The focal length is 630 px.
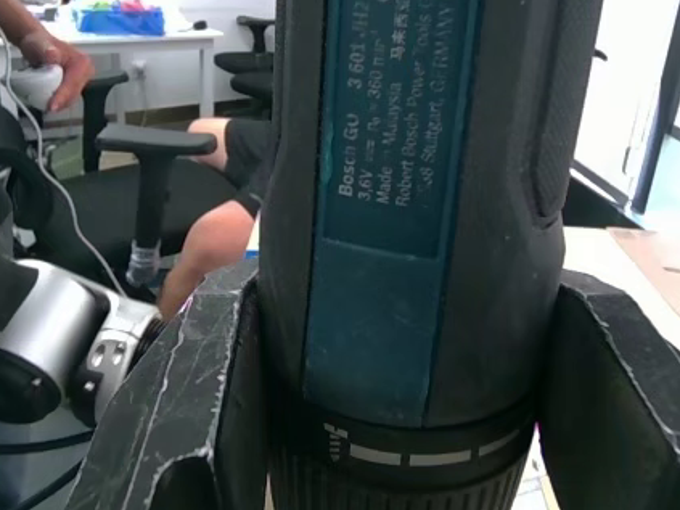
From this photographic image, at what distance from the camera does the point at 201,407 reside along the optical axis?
0.206 ft

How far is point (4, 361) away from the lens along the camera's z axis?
0.30 m

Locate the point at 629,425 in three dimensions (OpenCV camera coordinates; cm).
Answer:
(2.9, 1.7, 6.4)

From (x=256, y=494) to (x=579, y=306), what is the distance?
0.143ft

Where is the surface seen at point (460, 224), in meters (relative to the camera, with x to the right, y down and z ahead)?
(0.012, -0.003, 0.064)

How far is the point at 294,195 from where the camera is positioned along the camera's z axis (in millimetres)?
69

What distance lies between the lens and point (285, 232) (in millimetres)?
71

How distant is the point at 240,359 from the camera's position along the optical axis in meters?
0.07

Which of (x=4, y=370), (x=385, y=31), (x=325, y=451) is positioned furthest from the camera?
(x=4, y=370)

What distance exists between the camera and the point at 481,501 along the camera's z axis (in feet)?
0.28

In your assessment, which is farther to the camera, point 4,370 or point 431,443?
point 4,370

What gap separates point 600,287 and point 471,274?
0.02 metres

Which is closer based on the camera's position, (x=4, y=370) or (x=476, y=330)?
(x=476, y=330)

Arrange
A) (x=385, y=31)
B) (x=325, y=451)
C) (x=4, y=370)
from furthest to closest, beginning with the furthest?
(x=4, y=370) > (x=325, y=451) > (x=385, y=31)

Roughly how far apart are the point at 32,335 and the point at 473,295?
0.29 meters

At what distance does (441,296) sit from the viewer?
6.7cm

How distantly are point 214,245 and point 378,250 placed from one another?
126.9cm

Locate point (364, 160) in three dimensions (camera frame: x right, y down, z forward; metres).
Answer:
(0.003, -0.010, 0.064)

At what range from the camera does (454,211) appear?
6.4 cm

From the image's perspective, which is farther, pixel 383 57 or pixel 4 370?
pixel 4 370

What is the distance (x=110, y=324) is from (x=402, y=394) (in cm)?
27.9

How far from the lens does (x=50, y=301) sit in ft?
1.04
